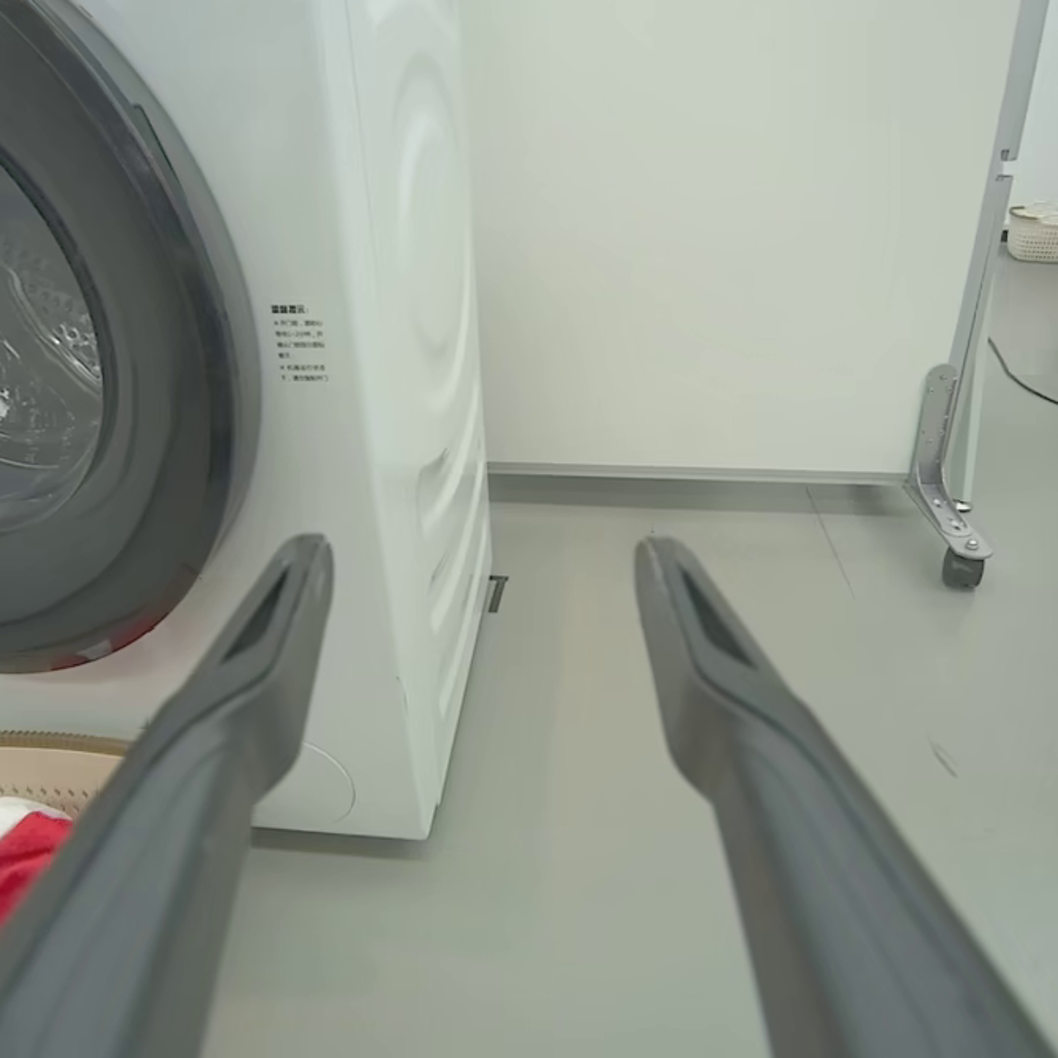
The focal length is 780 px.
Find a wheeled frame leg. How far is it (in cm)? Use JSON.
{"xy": [968, 549], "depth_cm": 84.3}
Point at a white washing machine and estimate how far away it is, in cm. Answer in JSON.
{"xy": [5, 177], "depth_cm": 40.4}
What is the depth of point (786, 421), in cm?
96.6
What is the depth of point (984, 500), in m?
1.024
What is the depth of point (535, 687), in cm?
80.3
